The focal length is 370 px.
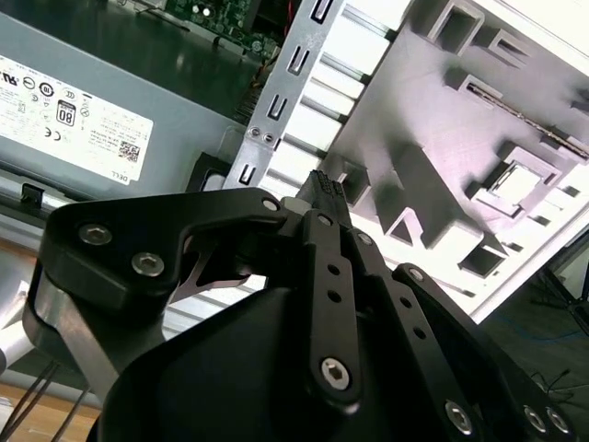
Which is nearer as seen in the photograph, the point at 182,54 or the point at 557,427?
the point at 557,427

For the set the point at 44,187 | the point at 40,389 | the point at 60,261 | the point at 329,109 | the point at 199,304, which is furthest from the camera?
the point at 40,389

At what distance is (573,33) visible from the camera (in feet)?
0.94

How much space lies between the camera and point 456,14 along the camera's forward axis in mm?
268

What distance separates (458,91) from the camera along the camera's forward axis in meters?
0.29

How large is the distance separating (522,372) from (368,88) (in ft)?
0.91

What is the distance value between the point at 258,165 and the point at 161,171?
58mm

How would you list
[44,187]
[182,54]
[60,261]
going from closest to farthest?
[60,261], [44,187], [182,54]

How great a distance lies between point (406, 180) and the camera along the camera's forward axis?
32.4cm

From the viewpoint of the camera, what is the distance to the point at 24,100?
180mm

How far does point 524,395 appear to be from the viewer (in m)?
0.08

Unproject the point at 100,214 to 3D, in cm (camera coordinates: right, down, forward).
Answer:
(-4.3, -0.1, 8.1)

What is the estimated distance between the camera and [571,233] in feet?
1.30

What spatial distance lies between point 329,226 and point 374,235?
0.975 ft

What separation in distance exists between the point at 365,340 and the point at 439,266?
37.6 cm

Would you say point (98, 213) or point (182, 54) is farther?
point (182, 54)

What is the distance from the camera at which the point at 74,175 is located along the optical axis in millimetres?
201

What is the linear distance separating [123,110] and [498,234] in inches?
15.06

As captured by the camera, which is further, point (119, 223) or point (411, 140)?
point (411, 140)

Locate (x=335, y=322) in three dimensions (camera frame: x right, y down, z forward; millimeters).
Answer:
(9, 22, 76)

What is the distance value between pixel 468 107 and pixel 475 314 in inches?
10.91

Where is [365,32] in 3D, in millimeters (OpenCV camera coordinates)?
(60, -154, 299)

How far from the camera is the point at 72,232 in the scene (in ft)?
0.24
